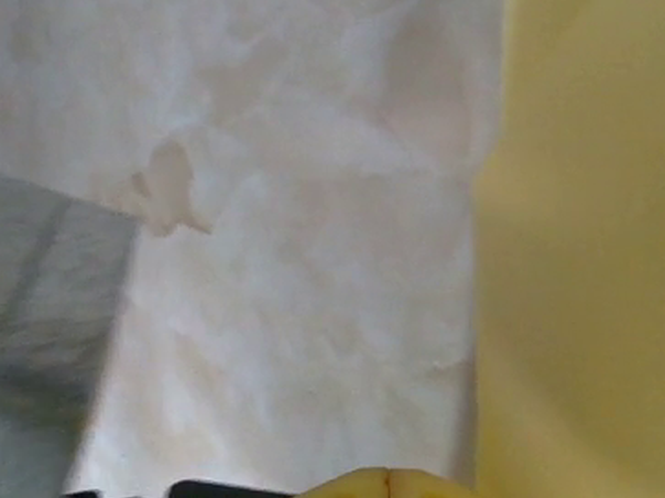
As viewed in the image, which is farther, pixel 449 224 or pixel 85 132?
pixel 85 132

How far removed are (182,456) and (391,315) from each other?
12.9 centimetres

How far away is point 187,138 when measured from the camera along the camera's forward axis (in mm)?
192

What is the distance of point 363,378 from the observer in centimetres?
15.6

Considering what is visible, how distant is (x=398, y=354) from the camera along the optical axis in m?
0.145

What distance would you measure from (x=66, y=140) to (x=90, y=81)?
0.036 meters

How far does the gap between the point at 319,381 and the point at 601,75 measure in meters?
0.099

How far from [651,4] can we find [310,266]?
93mm

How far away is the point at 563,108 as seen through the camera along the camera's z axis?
0.103 metres

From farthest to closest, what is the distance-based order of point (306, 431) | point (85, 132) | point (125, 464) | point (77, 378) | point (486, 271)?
point (125, 464)
point (85, 132)
point (306, 431)
point (486, 271)
point (77, 378)

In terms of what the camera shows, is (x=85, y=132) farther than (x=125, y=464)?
No

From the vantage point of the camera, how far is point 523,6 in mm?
104

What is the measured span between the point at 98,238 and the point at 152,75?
0.411 ft

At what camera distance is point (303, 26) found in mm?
145

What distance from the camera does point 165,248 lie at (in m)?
0.216

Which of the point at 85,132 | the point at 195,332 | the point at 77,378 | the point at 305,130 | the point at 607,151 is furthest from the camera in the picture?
the point at 85,132

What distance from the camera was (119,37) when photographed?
21.0 centimetres

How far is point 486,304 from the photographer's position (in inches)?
4.85

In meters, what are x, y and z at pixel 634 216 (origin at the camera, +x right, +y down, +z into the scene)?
(0.042, -0.004, 0.098)

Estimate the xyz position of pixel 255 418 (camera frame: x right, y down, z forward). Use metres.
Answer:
(-0.021, 0.046, 0.197)

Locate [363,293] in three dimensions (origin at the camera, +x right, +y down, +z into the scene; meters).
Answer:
(0.007, 0.009, 0.149)

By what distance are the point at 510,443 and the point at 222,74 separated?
10.6cm

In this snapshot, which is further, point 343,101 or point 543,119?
point 343,101
